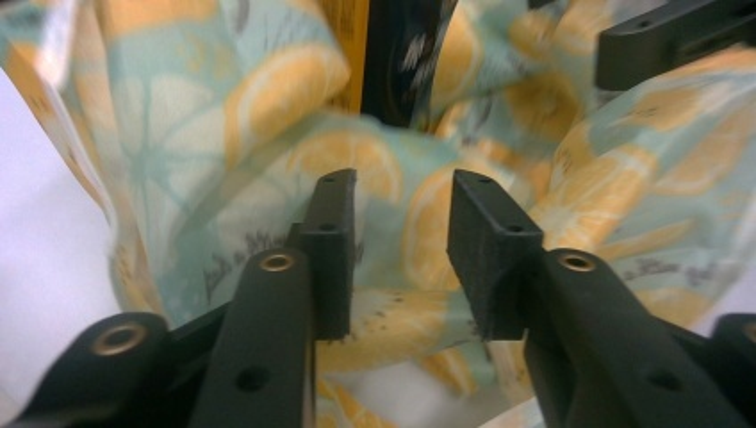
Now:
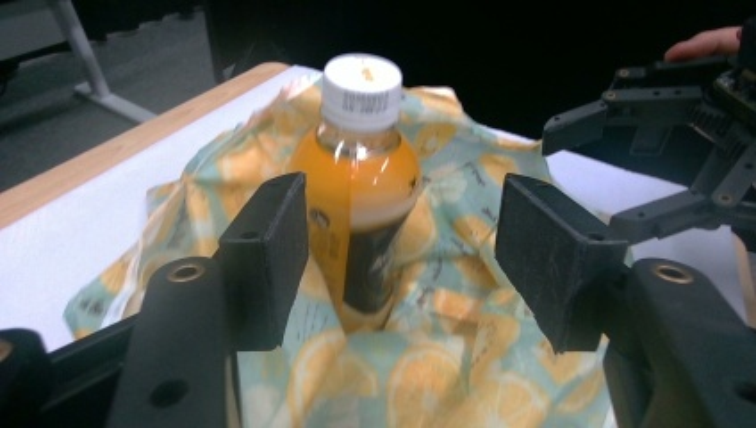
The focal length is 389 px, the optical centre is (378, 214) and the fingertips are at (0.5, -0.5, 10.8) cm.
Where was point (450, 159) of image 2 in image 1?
out of view
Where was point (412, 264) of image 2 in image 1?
[452, 105]
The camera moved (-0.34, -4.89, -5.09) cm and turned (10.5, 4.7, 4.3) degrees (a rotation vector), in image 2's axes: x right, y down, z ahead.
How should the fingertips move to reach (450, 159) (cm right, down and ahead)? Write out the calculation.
Same point in image 1: out of view, so can't triangulate
Depth by eye: about 27.0 cm
Right of the camera = (x - centre x) * depth / focal length = (450 - 378) * 27.0 / 389 = 5.0 cm
Down from the camera = (y - centre y) * depth / focal length = (159 - 214) * 27.0 / 389 = -3.8 cm
From the fingertips = (right, down, depth) - fingertips = (5.0, -3.8, 27.0) - (0.5, -0.5, 10.8) = (4.5, -3.3, 16.2) cm
Between the fingers? no
